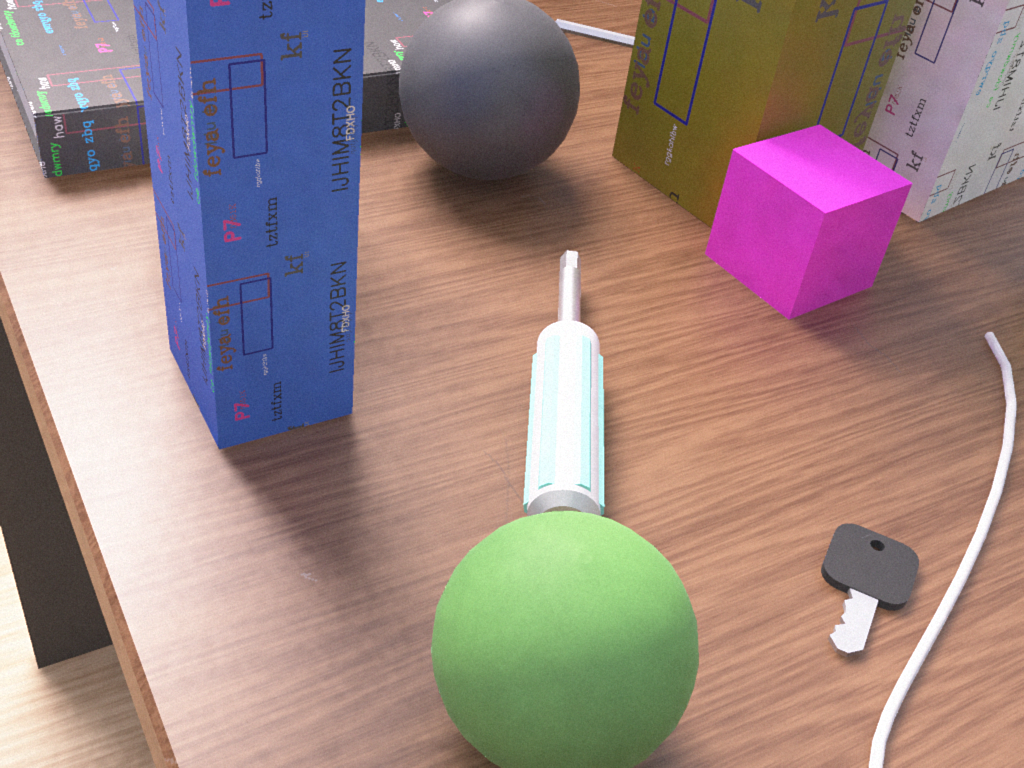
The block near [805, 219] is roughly 6.1 centimeters across.
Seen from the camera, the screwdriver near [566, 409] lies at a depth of 31.6 centimeters.
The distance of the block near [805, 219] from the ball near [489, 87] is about 11.5 centimeters.
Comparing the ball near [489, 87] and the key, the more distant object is the ball.
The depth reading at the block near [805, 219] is 37.3 centimeters.
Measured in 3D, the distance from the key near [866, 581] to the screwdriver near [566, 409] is 9.1 centimeters.
